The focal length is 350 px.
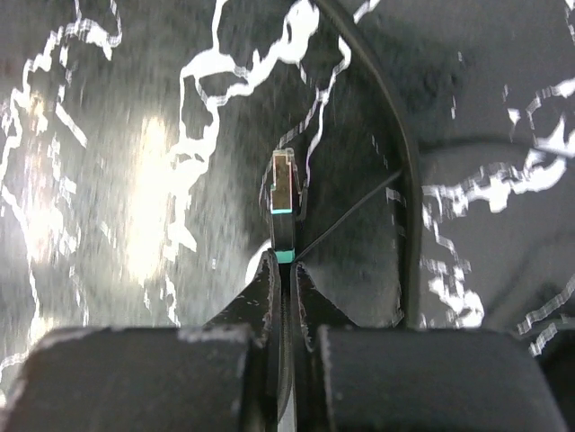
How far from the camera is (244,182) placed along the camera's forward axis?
0.144 meters

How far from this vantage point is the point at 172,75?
0.131 meters

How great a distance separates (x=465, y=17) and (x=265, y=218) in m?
0.103

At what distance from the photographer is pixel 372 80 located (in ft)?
0.419

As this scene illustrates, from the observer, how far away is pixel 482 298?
156 mm

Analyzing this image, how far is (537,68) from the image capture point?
0.403 feet

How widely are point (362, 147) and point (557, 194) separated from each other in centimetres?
8.0

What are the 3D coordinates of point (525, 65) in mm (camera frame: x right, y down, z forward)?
(83, -54, 123)

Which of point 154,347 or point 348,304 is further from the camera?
point 348,304

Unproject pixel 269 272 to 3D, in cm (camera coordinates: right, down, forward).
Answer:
(-0.8, 1.8, 12.1)

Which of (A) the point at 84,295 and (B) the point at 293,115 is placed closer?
(B) the point at 293,115

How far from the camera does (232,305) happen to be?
9.2cm

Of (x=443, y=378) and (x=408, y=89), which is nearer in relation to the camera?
(x=443, y=378)

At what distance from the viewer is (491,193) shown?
14.0 centimetres

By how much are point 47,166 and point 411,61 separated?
0.497 ft

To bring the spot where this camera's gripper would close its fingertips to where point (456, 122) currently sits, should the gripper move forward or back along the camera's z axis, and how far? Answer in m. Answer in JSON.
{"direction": "back", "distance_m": 0.018}

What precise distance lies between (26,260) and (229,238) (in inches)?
3.91

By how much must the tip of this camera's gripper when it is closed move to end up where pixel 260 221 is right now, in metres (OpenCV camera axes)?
(-0.011, -0.019, 0.001)

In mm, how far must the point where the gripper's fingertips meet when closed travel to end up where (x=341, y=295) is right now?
31

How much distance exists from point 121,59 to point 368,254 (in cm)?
12.4

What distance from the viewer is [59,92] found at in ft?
0.446

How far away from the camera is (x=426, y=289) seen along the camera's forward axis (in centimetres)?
15.6

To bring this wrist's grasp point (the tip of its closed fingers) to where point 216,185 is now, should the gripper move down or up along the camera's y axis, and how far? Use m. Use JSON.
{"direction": "up", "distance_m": 0.033}

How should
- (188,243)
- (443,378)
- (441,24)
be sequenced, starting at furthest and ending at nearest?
(188,243)
(441,24)
(443,378)

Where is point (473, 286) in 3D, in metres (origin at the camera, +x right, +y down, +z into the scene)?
(0.081, 0.029, 0.155)

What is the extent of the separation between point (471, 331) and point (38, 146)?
170mm

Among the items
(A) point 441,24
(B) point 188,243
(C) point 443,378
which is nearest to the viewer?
(C) point 443,378
